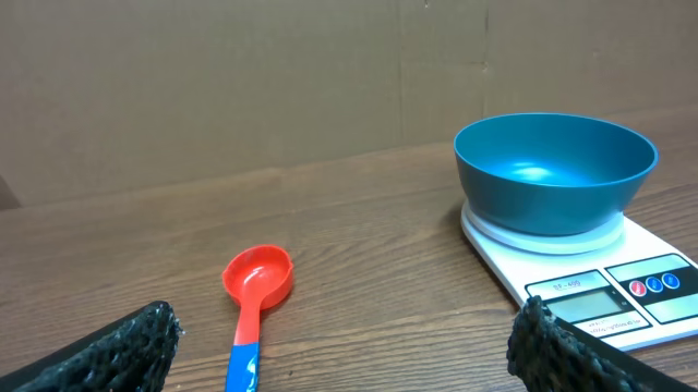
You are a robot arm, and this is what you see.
If the gripper moved sideways into the blue handle, which side of the gripper, right or left, would lead into the contact, as the camera sees it?
1. right
2. left
Answer: 2. left
If you push the blue handle sideways from its right side, as seen from the camera, does it move away from the gripper or toward the gripper?
1. toward the gripper
2. away from the gripper
Answer: 2. away from the gripper
